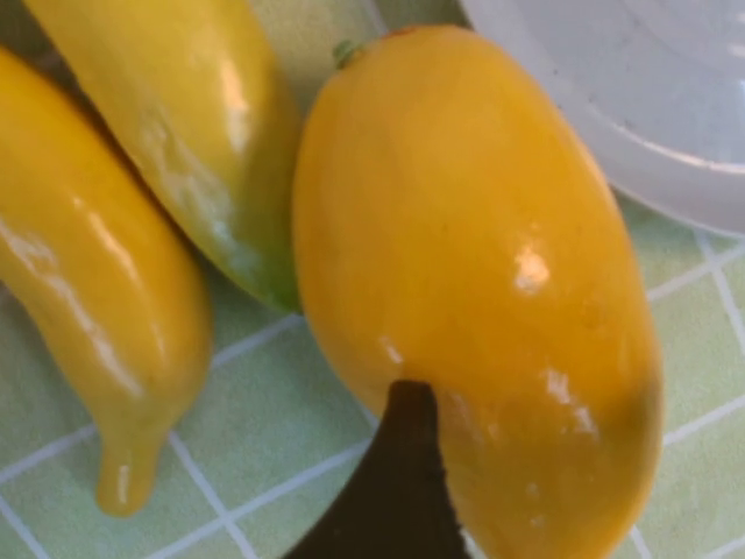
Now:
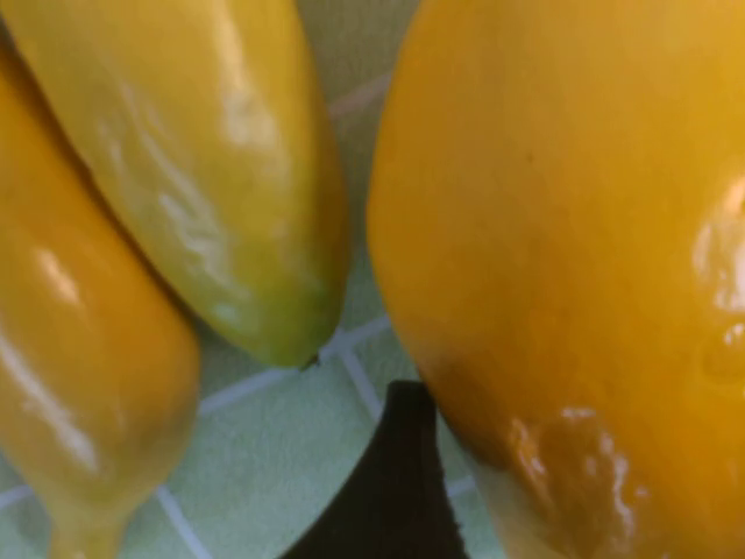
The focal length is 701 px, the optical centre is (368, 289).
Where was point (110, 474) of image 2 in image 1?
[142, 402]
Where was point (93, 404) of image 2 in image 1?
[131, 346]
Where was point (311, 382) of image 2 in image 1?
[288, 343]
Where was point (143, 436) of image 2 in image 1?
[166, 372]
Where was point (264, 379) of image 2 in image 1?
[252, 342]
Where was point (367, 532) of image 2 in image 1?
on the gripper
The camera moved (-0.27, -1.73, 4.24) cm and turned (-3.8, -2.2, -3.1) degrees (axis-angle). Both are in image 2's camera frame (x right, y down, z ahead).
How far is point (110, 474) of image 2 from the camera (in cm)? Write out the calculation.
Match in image 1: (142, 402)
Lens distortion: small
Without the rotation = (142, 402) rotated by (3.8, 2.2, 3.1) degrees = (169, 342)
Parallax in y = 342 - 474 = -132 px
Pixels from centre = 342 - 289 = 53 px
Depth = (focal length × move down - pixels from centre × move ahead) / parallax = (701 × (-1.73) - 53 × 4.24) / (-132) = (-1212.73 - 224.72) / (-132) = -1437.45 / (-132) = 10.9 cm
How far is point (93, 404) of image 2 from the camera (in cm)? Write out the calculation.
Match in image 1: (131, 346)
Lens distortion: small
Without the rotation = (131, 346) rotated by (3.8, 2.2, 3.1) degrees = (160, 287)
Parallax in y = 287 - 404 = -117 px
Pixels from centre = 287 - 289 = -2 px
Depth = (focal length × move down - pixels from centre × move ahead) / parallax = (701 × (-1.73) - (-2) × 4.24) / (-117) = (-1212.73 - (-8.48)) / (-117) = -1204.25 / (-117) = 10.3 cm
